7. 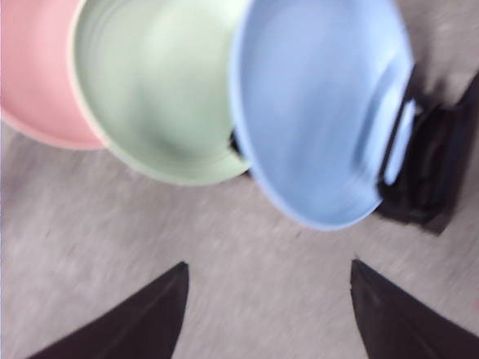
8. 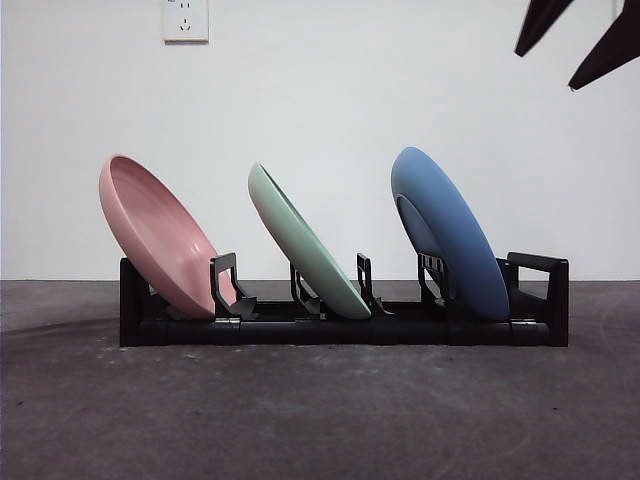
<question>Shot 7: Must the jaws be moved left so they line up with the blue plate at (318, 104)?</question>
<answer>no</answer>
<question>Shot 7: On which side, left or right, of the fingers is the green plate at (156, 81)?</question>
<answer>left</answer>
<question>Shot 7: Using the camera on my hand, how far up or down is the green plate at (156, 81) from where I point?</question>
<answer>3.9 cm up</answer>
